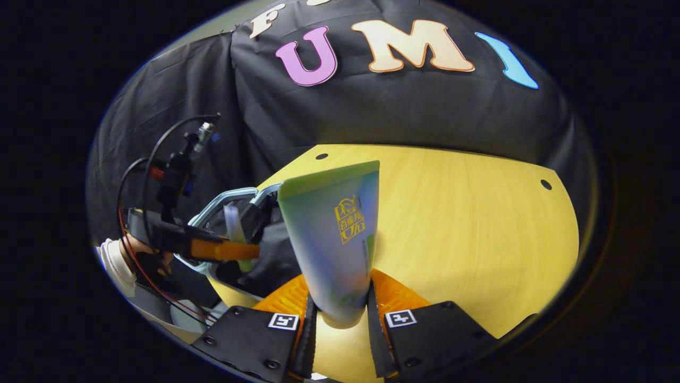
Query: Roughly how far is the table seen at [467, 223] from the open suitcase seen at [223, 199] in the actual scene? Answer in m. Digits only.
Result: 0.685
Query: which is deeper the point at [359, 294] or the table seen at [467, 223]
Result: table seen at [467, 223]
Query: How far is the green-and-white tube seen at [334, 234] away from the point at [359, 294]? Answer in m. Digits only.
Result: 0.058
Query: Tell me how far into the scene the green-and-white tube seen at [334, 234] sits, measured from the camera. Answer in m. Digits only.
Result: 0.074
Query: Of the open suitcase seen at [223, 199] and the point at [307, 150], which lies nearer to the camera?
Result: open suitcase seen at [223, 199]
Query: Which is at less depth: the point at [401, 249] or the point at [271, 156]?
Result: point at [401, 249]
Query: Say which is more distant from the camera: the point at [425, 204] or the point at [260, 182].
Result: point at [260, 182]
